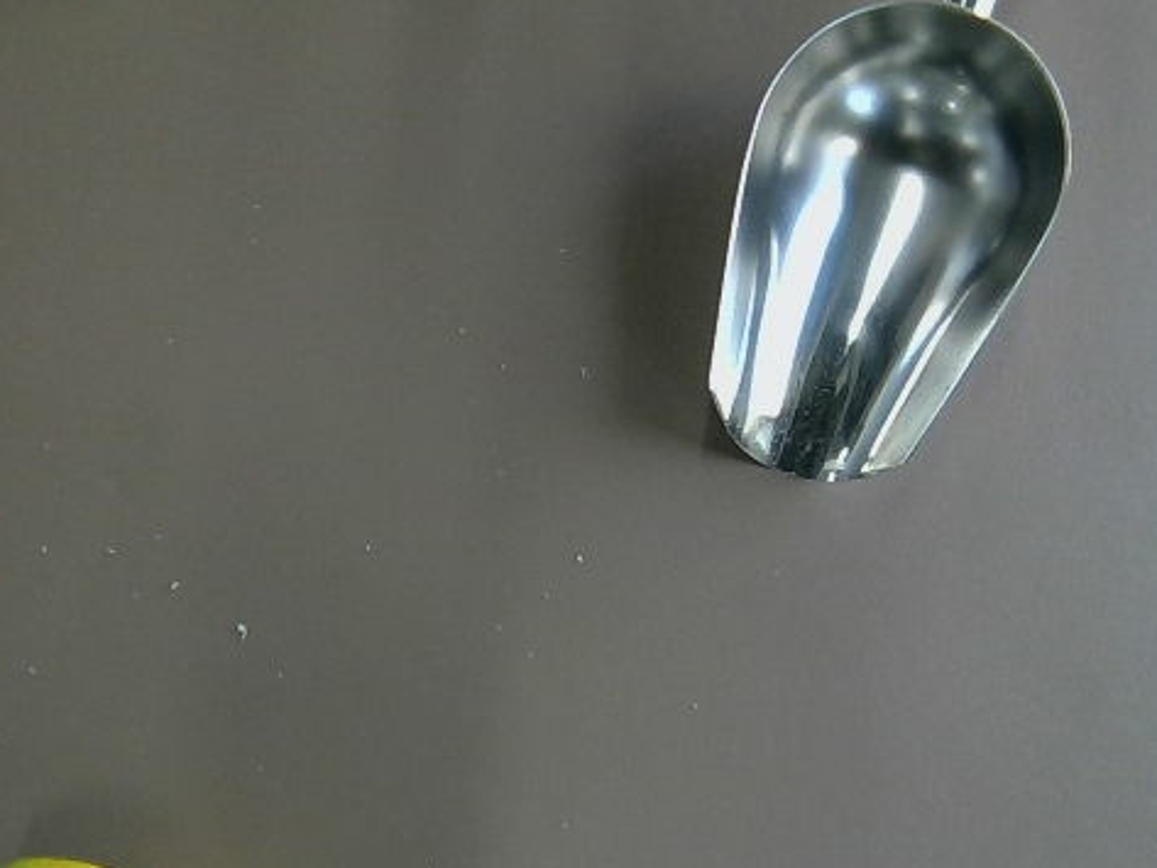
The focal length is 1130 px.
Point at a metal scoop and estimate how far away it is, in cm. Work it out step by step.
Pixel: (908, 155)
Opposite edges: (742, 174), (1036, 248)
Apparent span = √((1036 - 742)² + (248 - 174)²) = 303 px
True span ≈ 9.5 cm
Depth = focal length × true span / apparent span = 1130 × 9.5 / 303 = 35.4 cm
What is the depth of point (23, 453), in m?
0.378
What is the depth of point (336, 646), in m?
0.373
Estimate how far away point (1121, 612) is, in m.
0.375
